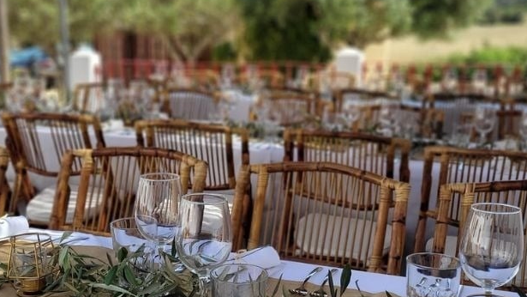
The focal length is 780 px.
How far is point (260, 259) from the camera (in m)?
1.74
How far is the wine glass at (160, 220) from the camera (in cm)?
171.4
